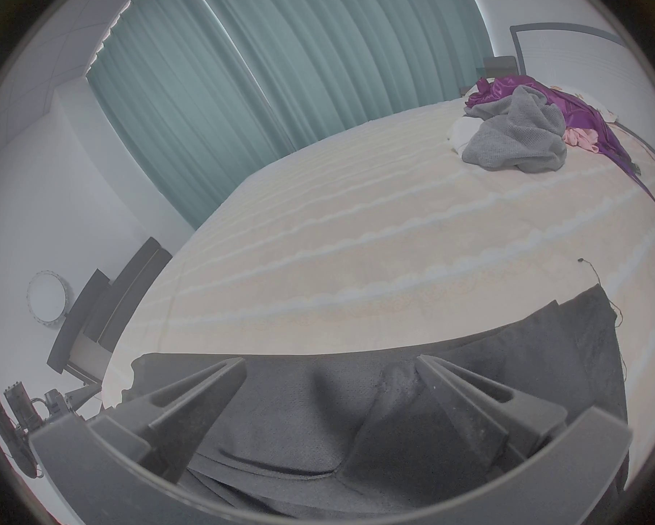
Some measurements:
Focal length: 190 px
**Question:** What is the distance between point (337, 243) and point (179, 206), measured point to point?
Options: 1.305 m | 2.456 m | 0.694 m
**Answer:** 2.456 m

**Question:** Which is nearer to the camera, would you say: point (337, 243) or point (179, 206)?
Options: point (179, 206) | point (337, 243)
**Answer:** point (337, 243)

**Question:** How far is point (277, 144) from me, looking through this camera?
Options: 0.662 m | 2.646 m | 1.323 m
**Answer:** 1.323 m

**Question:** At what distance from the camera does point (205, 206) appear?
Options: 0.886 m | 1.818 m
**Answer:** 1.818 m

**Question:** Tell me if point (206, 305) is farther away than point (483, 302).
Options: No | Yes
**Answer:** Yes

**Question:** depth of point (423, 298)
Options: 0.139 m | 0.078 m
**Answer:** 0.139 m

